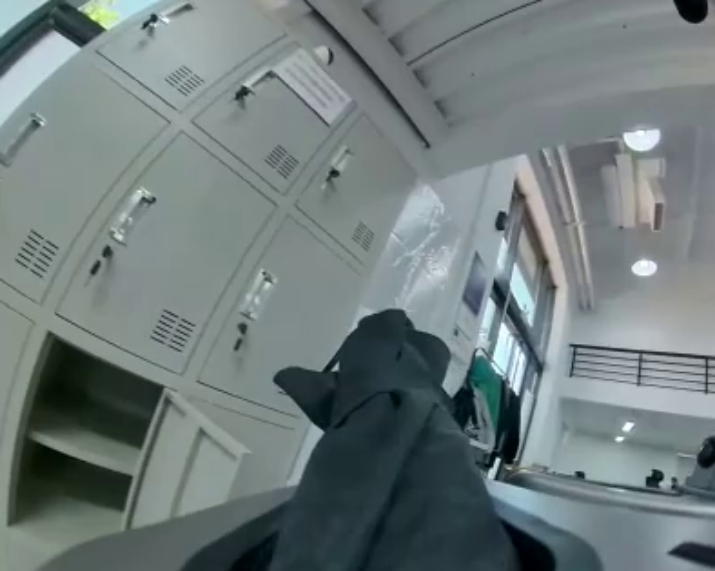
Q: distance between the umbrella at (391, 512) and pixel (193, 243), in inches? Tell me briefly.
The direct distance between the umbrella at (391, 512) and pixel (193, 243) works out to 22.5 inches.
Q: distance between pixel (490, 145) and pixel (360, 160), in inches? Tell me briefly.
The direct distance between pixel (490, 145) and pixel (360, 160) works out to 46.4 inches.
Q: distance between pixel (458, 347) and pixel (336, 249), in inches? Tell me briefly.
The direct distance between pixel (458, 347) and pixel (336, 249) works out to 56.6 inches.
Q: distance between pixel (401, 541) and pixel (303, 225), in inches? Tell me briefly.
The direct distance between pixel (401, 541) and pixel (303, 225) works out to 26.0 inches.
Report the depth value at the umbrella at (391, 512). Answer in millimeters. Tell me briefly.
From the viewpoint of this photo, the umbrella at (391, 512) is 66 millimeters away.
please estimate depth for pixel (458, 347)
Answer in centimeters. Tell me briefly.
Pixel (458, 347) has a depth from the camera of 181.7 centimeters.
